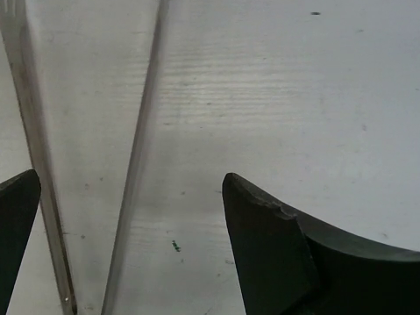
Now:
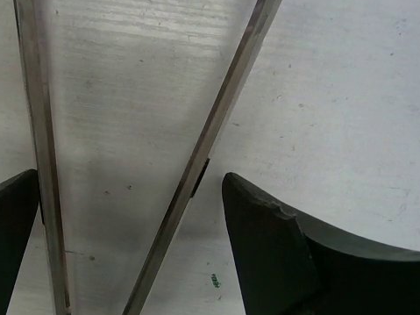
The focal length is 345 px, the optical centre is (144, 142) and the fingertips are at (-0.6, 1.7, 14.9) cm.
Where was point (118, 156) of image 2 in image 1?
[91, 156]
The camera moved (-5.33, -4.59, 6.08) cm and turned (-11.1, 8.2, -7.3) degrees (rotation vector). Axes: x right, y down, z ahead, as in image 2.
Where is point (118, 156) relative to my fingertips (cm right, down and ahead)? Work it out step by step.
In image 1: (91, 156)
Lens distortion: small
Without the rotation = (91, 156) rotated by (11.1, -8.2, 7.3) degrees = (41, 78)
Shift in y = 78 - 156 = -78 px
Pixels from centre = 78 - 142 = -64 px
Depth = (focal length · move down - pixels from centre · move ahead) / shift = (345 · (-4.59) - (-64) · 6.08) / (-78) = (-1583.55 - (-389.12)) / (-78) = -1194.43 / (-78) = 15.3 cm
Right of the camera = (x - centre x) · depth / focal length = (118 - 144) · 15.3 / 345 = -1.2 cm
Down from the camera = (y - centre y) · depth / focal length = (156 - 142) · 15.3 / 345 = 0.6 cm
From the fingertips = (right, down, depth) - fingertips = (-1.2, 0.6, 15.3) - (-0.6, 1.7, 14.9) = (-0.6, -1.1, 0.4) cm
Between the fingers? maybe
